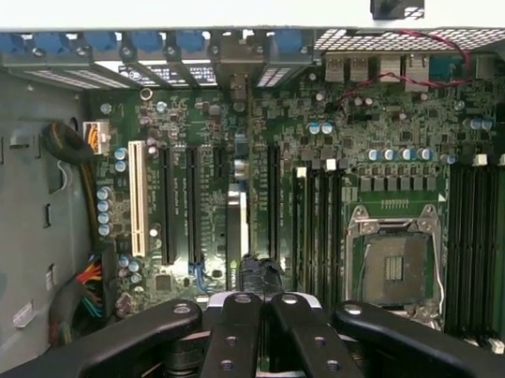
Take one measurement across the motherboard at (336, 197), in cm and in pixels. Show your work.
Actual size ~ 29.9 cm
Edge pixels: (97, 208), (485, 191)
Size in the image = sqrt((485 - 97)**2 + (208 - 191)**2) = 388 px
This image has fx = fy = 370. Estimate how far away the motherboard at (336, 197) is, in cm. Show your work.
Depth = focal length * actual size / size in the image = 370 * 29.9 / 388 = 28.5 cm
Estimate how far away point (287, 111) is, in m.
0.28
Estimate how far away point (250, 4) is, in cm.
12.8
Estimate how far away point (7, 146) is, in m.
0.18
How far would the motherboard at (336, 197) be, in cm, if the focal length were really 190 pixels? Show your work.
Depth = focal length * actual size / size in the image = 190 * 29.9 / 388 = 14.6 cm
